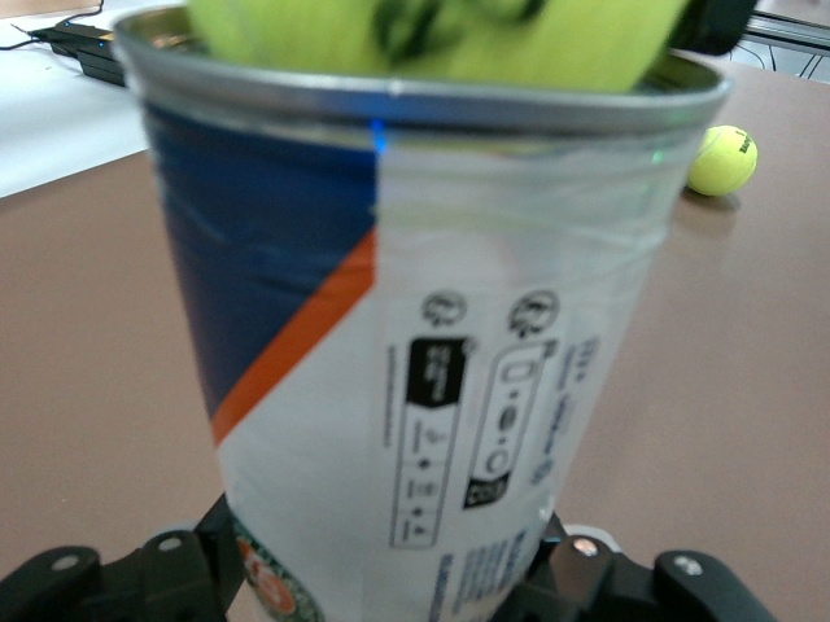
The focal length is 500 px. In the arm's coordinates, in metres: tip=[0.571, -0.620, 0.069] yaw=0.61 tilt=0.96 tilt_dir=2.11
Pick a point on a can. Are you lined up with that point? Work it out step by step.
Can: pixel (415, 351)
Where the gripper would land if lowered straight down: (380, 592)
Offset right in the picture ≈ 0.001 m
Offset up in the picture ≈ -0.039 m, after correcting for the viewing angle (in raw pixels, the point is above the landing spot)
Picture right, in the arm's axes = (cos(yaw), sin(yaw)) = (cos(0.61), sin(0.61)) = (0.820, 0.573)
Picture up, in the arm's axes = (-sin(yaw), cos(yaw)) = (-0.573, 0.820)
Move = offset right · picture right + offset up · picture up = 0.001 · (0.820, 0.573) + (-0.039) · (-0.573, 0.820) = (0.023, -0.031) m
Target = tip + move = (0.571, -0.620) + (0.023, -0.031) = (0.594, -0.651) m
Length of the move = √(0.023² + (-0.031)²) = 0.039 m
Lined up (within 0.02 m)? 0.039 ≥ 0.02, so no
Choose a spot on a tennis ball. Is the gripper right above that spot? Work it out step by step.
Tennis ball: pixel (441, 39)
Where the gripper would land if lowered straight down: (380, 592)
Offset right in the picture ≈ 0.001 m
Offset up in the picture ≈ -0.016 m, after correcting for the viewing angle (in raw pixels, the point is above the landing spot)
Picture right, in the arm's axes = (cos(yaw), sin(yaw)) = (cos(0.61), sin(0.61)) = (0.820, 0.573)
Picture up, in the arm's axes = (-sin(yaw), cos(yaw)) = (-0.573, 0.820)
Move = offset right · picture right + offset up · picture up = 0.001 · (0.820, 0.573) + (-0.016) · (-0.573, 0.820) = (0.010, -0.013) m
Target = tip + move = (0.571, -0.620) + (0.010, -0.013) = (0.581, -0.633) m
Length of the move = √(0.010² + (-0.013)²) = 0.016 m
Lined up (within 0.02 m)? 0.016 < 0.02, so yes
